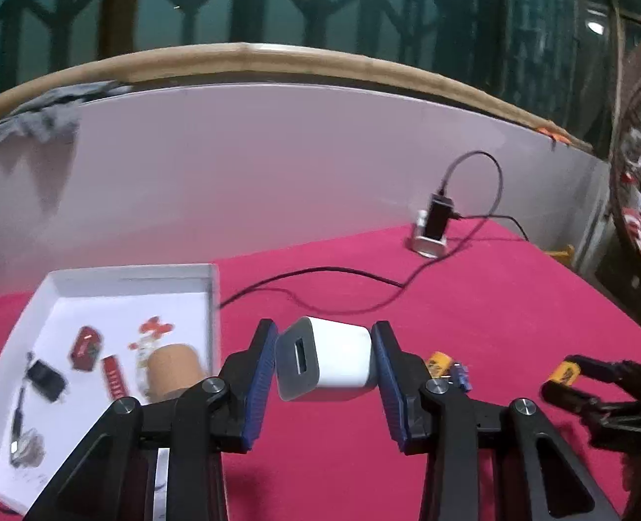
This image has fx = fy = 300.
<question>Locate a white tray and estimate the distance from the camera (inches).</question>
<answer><79, 282>, 12.2 inches</answer>
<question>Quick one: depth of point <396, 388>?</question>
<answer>Depth: 3.0 inches.</answer>
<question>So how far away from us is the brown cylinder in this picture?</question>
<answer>I'd estimate 8.4 inches.</answer>
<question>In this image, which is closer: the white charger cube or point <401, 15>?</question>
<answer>The white charger cube, I think.</answer>
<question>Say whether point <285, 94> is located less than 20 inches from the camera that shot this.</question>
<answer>yep</answer>
